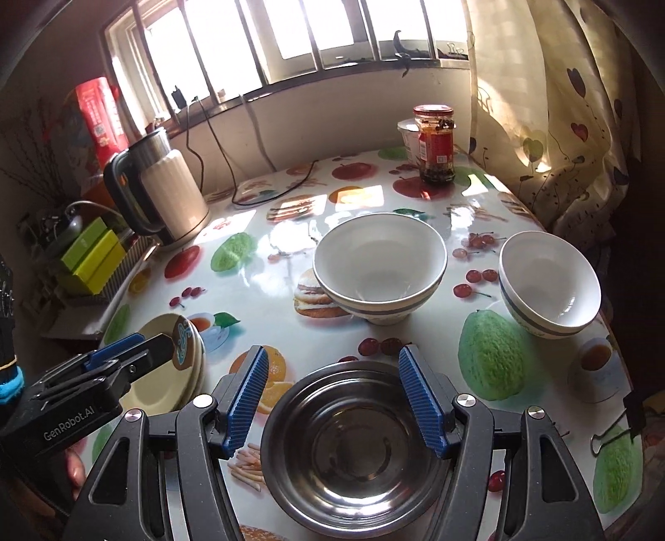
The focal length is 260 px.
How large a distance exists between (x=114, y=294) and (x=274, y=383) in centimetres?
47.8

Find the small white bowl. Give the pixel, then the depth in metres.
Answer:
(549, 285), 0.189 metres

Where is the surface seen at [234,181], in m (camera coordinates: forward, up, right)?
(0.595, 0.264, -0.255)

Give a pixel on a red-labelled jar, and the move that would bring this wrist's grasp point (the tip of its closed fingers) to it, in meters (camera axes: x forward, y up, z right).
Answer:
(434, 143), offset (0.206, 0.255, 0.159)

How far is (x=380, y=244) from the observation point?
24.2 centimetres

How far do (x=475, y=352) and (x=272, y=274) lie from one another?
0.831ft

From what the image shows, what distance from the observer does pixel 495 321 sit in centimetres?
20.9

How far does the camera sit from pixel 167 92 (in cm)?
44.4

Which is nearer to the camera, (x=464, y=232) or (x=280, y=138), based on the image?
(x=464, y=232)

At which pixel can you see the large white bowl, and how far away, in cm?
[380,271], 24.9 cm

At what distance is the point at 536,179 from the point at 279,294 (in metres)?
0.554

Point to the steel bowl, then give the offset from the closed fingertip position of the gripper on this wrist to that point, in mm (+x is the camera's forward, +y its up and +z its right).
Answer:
(353,449), offset (39, -93, 15)

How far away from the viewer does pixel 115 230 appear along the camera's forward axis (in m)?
0.488

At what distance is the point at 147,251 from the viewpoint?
52.5cm

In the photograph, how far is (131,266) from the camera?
0.474 m

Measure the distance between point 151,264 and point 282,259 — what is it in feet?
1.093

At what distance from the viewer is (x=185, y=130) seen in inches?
20.70

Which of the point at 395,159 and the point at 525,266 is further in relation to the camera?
the point at 395,159

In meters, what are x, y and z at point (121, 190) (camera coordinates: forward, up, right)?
(0.293, 0.151, -0.347)

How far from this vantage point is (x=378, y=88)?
1.538 ft

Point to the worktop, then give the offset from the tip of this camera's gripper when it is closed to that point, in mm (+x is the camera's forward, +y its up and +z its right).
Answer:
(266, 286), offset (184, 31, -83)

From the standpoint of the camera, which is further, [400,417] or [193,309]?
[193,309]
